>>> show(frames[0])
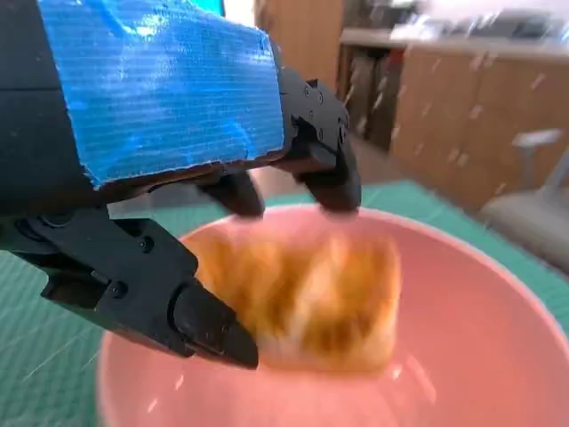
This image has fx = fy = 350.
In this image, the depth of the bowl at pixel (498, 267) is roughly 199 mm.
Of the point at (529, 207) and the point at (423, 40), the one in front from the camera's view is the point at (529, 207).
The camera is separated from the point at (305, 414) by 206 mm.
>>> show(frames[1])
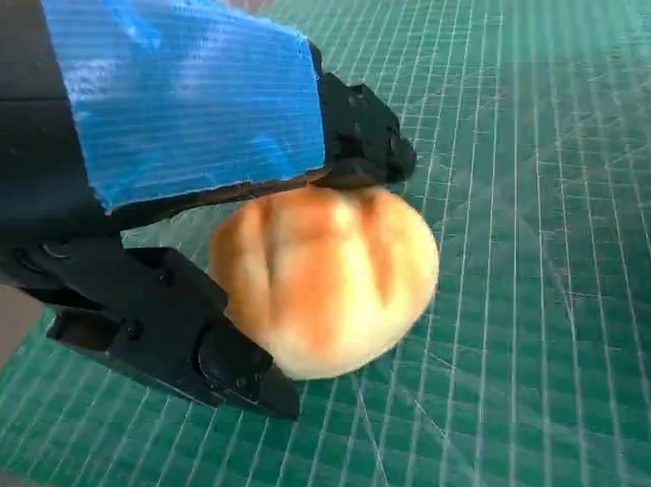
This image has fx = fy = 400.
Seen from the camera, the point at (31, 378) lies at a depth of 155 mm.
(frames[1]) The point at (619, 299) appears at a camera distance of 138 mm.
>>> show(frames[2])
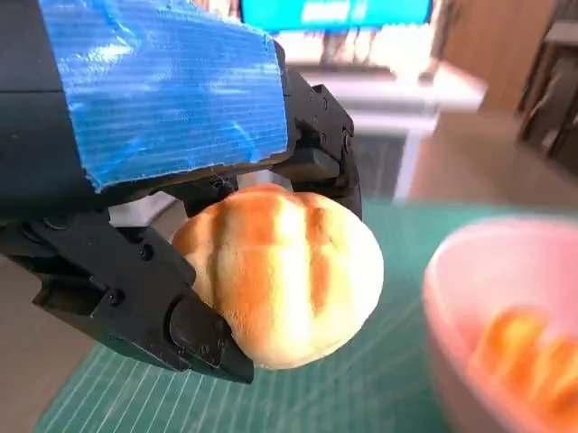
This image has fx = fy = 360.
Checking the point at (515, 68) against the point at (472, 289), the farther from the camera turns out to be the point at (515, 68).
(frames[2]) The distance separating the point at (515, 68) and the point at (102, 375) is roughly 3499 mm.
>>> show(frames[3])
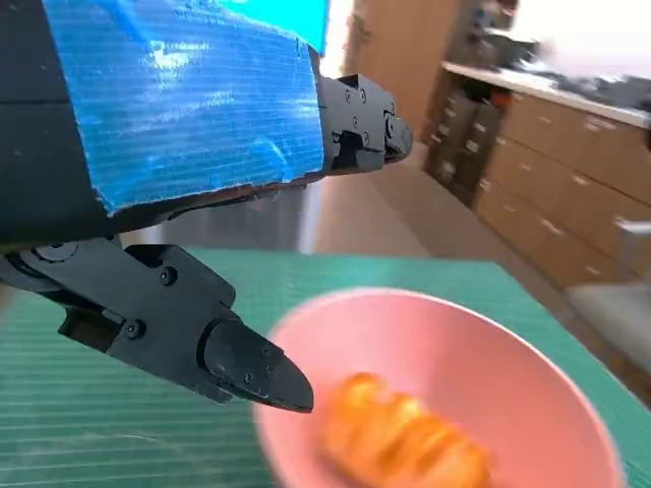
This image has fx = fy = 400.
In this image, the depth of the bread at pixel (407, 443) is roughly 244 mm.
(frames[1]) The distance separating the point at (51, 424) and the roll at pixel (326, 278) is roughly 116 mm.
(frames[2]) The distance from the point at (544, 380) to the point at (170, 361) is 208 mm.
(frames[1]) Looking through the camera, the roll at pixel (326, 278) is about 121 mm away.
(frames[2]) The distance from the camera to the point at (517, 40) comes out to 2727 mm.
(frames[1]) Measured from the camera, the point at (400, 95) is 227 mm away.
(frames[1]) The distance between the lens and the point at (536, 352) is 131 mm.
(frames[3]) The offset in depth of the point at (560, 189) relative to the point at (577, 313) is 836 mm.
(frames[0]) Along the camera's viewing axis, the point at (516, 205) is 1124 mm out.
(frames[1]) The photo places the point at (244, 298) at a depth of 123 mm.
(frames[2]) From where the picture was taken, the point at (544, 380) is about 192 mm away.
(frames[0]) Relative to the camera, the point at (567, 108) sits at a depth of 1445 mm.
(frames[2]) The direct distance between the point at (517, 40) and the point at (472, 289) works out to 3306 mm.
